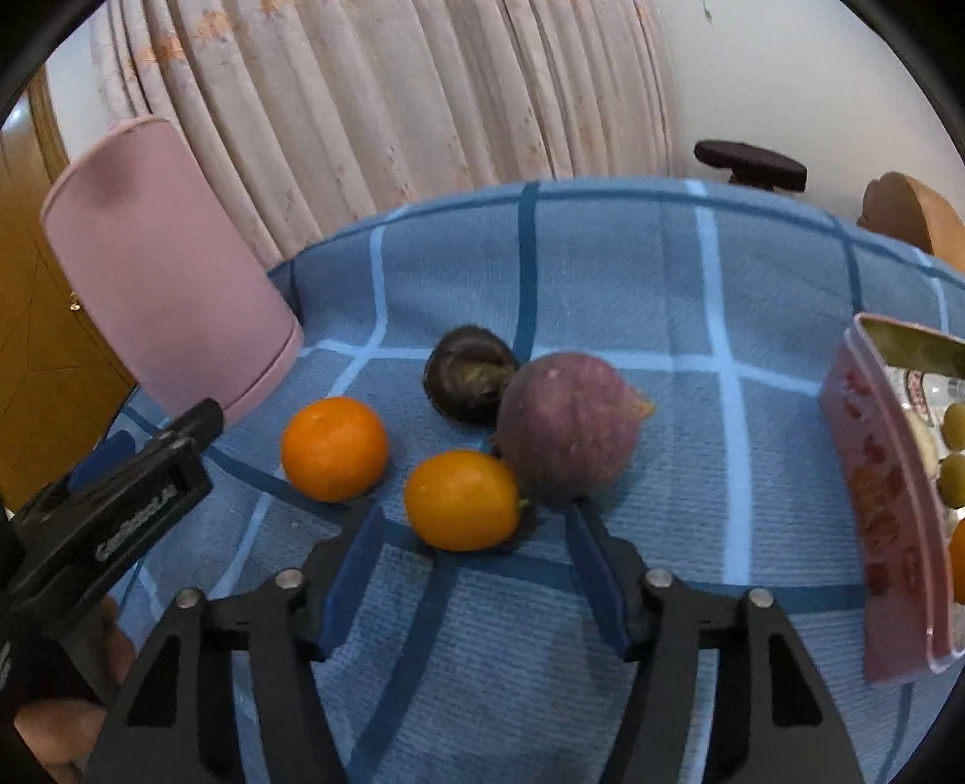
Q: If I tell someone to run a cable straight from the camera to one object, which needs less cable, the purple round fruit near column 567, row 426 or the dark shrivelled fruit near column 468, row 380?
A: the purple round fruit
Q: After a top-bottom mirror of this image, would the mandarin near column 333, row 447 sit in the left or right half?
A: left
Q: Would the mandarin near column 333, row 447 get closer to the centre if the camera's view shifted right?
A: no
